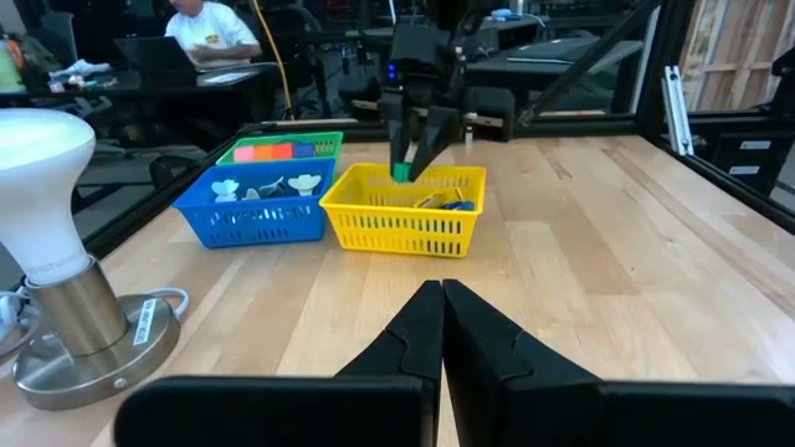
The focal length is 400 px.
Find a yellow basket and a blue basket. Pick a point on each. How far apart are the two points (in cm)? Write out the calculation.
Yellow basket: pixel (379, 225), depth ≈ 37.6 cm
Blue basket: pixel (280, 219), depth ≈ 40.7 cm
Offset in the image plane ≈ 10.3 cm
Depth offset = 40.7 − 37.6 = 3.1 cm
Distance = √(offset in the image plane² + depth offset²) = √(10.3² + 3.1²) = 10.8 cm
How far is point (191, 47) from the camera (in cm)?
210.7
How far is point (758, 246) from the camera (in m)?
0.37
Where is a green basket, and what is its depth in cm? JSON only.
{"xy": [327, 140], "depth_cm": 58.6}
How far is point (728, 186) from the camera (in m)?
0.49
